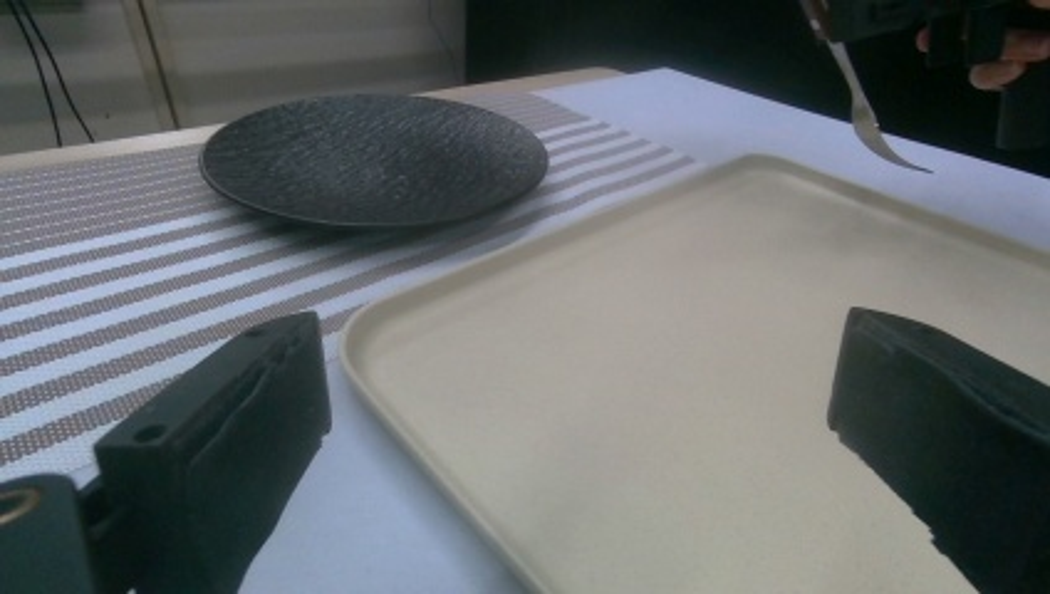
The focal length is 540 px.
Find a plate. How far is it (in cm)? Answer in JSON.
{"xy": [355, 159], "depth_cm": 36.0}
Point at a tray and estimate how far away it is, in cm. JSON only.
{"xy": [593, 377], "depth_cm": 22.3}
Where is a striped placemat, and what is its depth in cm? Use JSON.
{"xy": [147, 268], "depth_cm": 25.6}
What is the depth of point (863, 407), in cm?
8.4
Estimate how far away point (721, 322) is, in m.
0.26
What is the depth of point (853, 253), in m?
0.33
